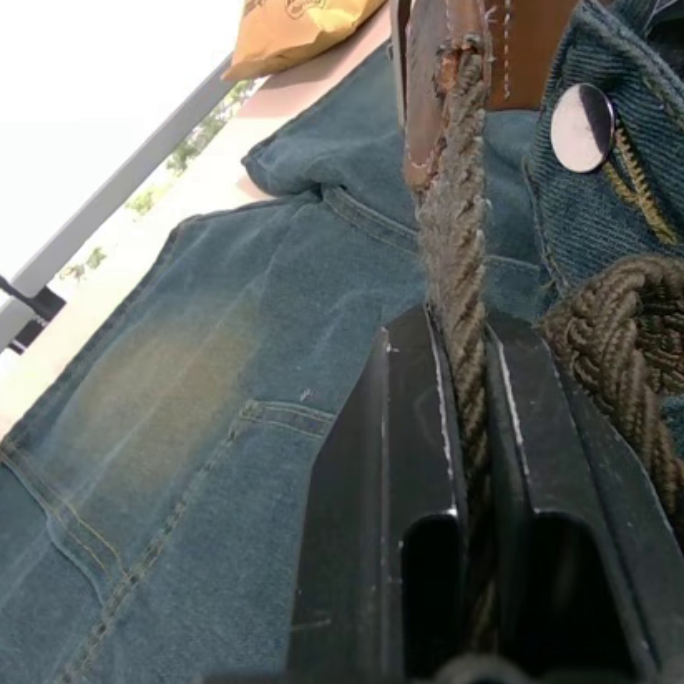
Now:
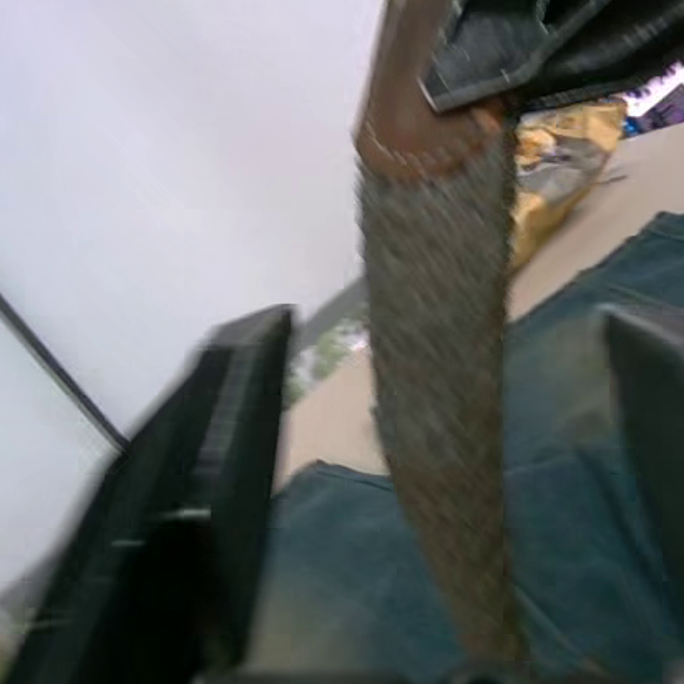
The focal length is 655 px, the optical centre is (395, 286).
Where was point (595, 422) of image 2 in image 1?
hidden
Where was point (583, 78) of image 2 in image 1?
moved
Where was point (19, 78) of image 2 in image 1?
out of view
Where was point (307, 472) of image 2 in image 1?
[187, 223]
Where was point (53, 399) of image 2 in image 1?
out of view
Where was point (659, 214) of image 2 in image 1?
out of view
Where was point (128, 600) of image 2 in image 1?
on the gripper
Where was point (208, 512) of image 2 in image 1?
on the gripper
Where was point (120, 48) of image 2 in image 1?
out of view
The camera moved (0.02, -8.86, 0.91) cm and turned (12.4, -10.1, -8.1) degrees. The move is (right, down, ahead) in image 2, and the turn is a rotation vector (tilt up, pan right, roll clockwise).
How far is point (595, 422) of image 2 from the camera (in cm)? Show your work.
Match in image 1: hidden, so can't triangulate
Estimated depth: about 32.7 cm
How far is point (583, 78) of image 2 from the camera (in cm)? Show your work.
Match in image 1: it moved, so can't triangulate
Estimated depth: about 10.6 cm
